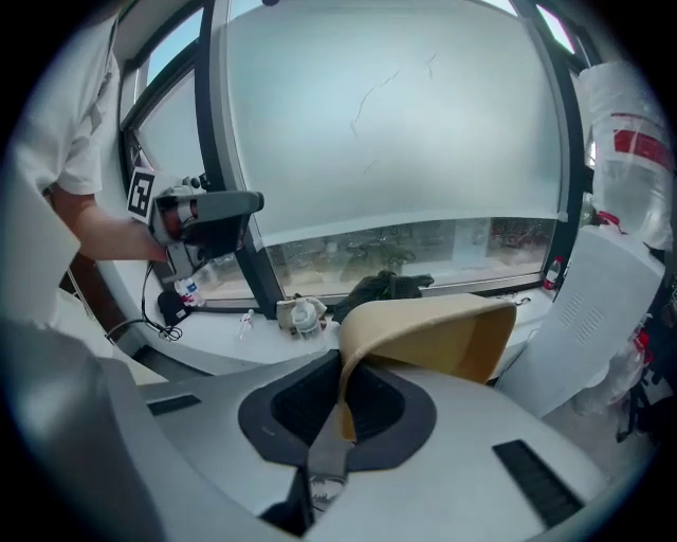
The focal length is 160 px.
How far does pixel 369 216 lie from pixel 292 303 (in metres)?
0.479

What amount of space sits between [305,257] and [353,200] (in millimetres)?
361

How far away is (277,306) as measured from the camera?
0.682 metres

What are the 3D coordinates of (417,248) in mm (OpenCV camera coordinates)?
(349, -100, 684)

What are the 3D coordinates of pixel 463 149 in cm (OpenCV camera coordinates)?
(47.0, -46.2, 43.0)

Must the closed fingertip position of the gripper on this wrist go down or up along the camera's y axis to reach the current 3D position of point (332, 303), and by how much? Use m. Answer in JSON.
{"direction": "down", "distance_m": 0.107}

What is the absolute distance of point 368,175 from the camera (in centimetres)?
53.1

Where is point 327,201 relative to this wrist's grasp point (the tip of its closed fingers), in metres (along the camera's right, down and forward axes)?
(-0.047, -0.322, 0.487)

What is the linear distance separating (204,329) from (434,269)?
4.335 ft

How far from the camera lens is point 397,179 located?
0.526 meters

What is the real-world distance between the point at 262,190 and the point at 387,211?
52.1cm

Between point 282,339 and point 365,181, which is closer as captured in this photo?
point 365,181

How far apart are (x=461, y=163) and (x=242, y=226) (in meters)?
0.745

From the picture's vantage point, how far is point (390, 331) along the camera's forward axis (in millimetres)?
82

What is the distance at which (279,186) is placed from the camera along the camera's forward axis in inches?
22.71

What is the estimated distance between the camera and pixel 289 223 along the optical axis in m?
0.651

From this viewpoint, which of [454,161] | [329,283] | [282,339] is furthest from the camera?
[329,283]

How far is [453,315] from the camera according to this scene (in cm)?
9.0

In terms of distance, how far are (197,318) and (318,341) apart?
3.042 ft

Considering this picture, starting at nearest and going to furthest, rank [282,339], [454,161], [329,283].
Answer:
[454,161] < [282,339] < [329,283]

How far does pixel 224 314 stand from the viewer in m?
0.844

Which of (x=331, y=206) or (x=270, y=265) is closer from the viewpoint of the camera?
(x=331, y=206)

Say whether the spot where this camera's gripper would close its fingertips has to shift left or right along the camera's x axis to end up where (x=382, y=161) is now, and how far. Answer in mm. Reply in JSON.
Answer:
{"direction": "right", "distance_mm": 156}

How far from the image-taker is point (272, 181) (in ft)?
1.861

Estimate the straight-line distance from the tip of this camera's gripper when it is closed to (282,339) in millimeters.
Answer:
656

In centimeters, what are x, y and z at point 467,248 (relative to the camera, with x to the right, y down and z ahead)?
(60.7, -10.6, 64.7)

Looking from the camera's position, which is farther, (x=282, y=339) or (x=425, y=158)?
(x=282, y=339)
